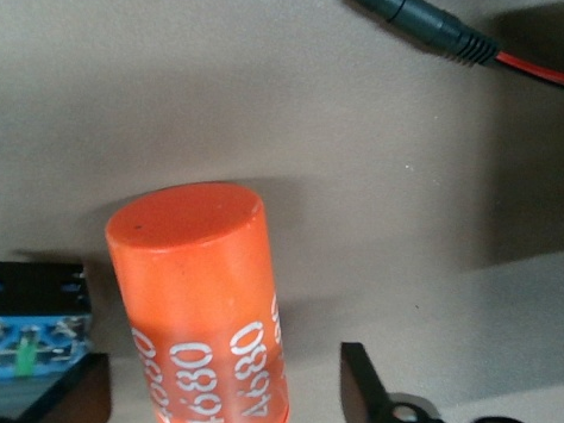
(1) Suppose the plug and the orange cylinder at (202, 323) switched positions. On which side of the orange cylinder at (202, 323) would the plug then be, right or left?
Solution: left
(2) If this photo were flipped horizontally, which side of the plug would the orange cylinder at (202, 323) appear on, left or right?
Solution: right
